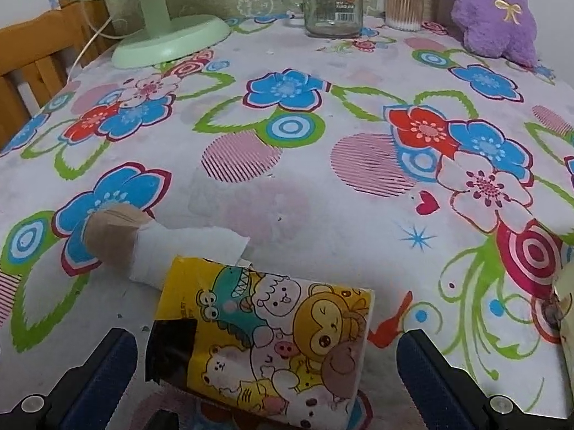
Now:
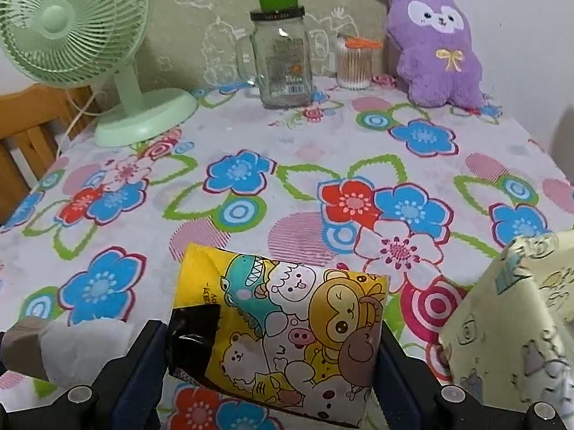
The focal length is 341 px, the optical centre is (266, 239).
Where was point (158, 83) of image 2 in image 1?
[185, 11]
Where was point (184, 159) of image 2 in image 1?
[218, 76]
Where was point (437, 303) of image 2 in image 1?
[534, 250]
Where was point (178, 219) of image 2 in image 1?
[213, 132]
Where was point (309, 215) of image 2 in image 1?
[378, 137]
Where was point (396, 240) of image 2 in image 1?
[481, 175]
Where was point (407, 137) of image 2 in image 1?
[470, 79]
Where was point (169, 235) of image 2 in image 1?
[202, 148]
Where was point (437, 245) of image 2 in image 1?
[524, 186]
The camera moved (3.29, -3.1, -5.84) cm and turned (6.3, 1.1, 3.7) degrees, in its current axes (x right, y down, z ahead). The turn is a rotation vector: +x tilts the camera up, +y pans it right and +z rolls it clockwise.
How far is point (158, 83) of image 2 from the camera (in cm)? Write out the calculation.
Match in image 1: (185, 11)
Lens distortion: too large to triangulate
Depth ≈ 56.0 cm
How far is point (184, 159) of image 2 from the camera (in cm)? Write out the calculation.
Match in image 1: (218, 76)
Lens distortion: too large to triangulate
Depth ≈ 38.3 cm
